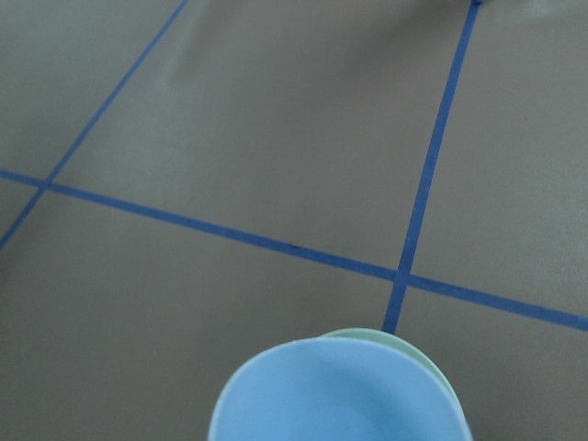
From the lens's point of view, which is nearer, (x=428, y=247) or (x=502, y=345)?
(x=502, y=345)

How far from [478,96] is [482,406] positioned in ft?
0.96

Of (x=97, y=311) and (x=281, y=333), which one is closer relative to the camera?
(x=281, y=333)

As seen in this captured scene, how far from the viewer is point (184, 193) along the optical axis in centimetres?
43.4

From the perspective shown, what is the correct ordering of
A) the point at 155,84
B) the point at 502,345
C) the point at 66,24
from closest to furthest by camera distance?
the point at 502,345 < the point at 155,84 < the point at 66,24

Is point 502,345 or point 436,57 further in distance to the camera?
point 436,57

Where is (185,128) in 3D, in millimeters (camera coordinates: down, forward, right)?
(-104, 487, -125)

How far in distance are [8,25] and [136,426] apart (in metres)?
0.72

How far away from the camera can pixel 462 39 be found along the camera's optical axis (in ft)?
1.55

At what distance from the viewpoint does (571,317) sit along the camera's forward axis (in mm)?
300

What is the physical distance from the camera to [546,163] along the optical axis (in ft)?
1.21

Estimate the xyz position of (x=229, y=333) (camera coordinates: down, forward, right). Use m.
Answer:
(0.093, 0.343, -0.053)

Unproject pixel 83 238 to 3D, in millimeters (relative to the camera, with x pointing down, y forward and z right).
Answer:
(20, 429, -214)

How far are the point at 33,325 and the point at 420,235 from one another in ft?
1.17

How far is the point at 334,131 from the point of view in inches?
17.26

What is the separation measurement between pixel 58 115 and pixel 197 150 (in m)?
0.23

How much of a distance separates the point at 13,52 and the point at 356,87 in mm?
555

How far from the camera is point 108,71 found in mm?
580

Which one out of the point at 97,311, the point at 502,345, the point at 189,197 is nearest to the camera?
the point at 502,345

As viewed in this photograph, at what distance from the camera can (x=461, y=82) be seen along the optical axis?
0.44m

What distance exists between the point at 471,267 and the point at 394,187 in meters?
0.10

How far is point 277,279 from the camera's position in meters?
0.36

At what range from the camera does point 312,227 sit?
382 mm
